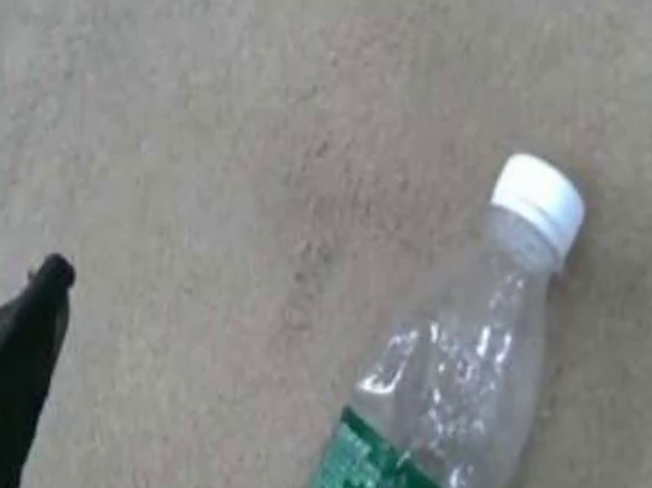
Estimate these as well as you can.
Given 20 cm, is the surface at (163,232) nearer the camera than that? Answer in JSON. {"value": false}
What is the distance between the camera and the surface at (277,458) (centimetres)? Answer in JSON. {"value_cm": 25.9}
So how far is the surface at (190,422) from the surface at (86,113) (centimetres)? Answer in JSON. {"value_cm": 12.4}
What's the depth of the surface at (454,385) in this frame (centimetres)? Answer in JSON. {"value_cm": 22.5}
